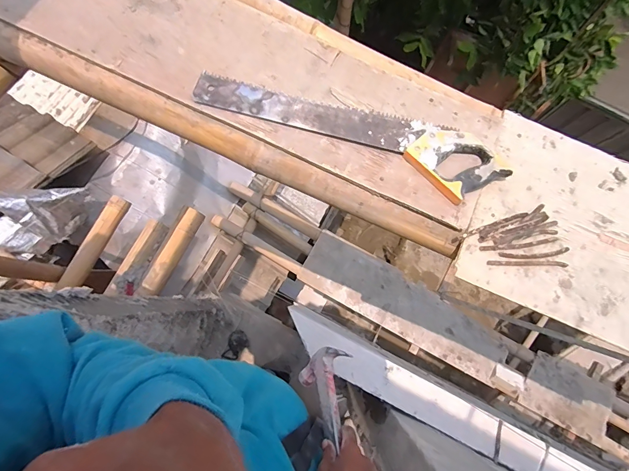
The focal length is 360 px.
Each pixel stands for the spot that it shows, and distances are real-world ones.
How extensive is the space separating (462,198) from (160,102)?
1.698ft

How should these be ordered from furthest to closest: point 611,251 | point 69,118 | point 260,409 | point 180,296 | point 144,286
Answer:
point 69,118, point 144,286, point 180,296, point 611,251, point 260,409

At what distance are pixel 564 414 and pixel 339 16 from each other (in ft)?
9.290

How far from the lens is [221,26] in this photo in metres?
0.625

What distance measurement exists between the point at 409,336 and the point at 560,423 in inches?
39.79

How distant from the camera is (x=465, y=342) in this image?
2319 mm

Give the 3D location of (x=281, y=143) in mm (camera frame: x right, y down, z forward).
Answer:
(-53, -150, 578)

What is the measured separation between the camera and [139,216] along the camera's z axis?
210.0 centimetres

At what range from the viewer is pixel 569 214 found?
589mm

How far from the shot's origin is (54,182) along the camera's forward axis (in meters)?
1.747

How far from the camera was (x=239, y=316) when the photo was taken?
4.271ft

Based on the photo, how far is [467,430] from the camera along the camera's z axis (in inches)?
28.00

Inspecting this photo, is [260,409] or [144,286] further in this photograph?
[144,286]

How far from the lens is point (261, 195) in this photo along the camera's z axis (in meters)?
2.477

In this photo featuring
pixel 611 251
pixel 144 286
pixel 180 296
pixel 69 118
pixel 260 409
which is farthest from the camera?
pixel 69 118

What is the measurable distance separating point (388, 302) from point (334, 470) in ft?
6.522

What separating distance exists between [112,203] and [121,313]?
45.74 inches

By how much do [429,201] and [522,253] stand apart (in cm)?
16.7

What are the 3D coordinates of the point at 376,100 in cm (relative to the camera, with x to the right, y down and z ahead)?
(10.9, -23.6, 62.0)

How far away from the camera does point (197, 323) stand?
1039 mm

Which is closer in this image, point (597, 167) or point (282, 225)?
point (597, 167)

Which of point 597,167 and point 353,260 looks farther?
point 353,260

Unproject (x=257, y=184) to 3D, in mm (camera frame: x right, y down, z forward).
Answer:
(-414, -369, 2583)
